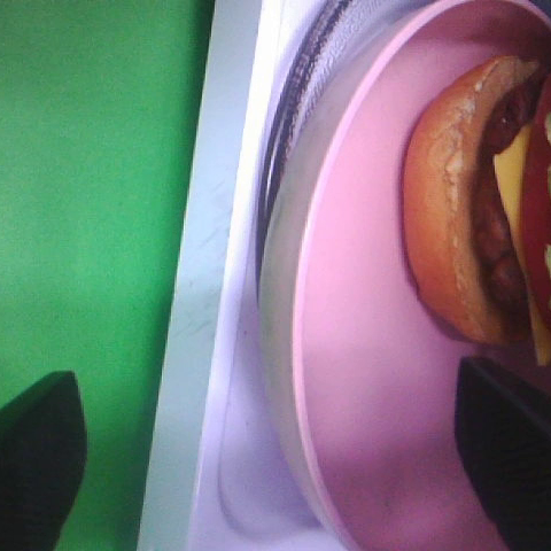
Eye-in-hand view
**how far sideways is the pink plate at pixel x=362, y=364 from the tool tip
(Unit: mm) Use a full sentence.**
Seen from the wrist camera, the pink plate at pixel x=362, y=364 is offset from the fingertips by 37 millimeters to the right.

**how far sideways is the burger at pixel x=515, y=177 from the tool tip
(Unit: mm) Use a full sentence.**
Seen from the wrist camera, the burger at pixel x=515, y=177 is offset from the fingertips by 77 millimeters to the right.

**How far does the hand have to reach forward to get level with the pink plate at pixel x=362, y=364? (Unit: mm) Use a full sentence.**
Along the tool axis, the pink plate at pixel x=362, y=364 sits beyond the tool tip by 77 millimeters.

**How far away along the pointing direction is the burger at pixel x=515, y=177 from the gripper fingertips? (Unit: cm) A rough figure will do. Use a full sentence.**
In the gripper's forward direction, the gap from the tips to the burger at pixel x=515, y=177 measures 7 centimeters.

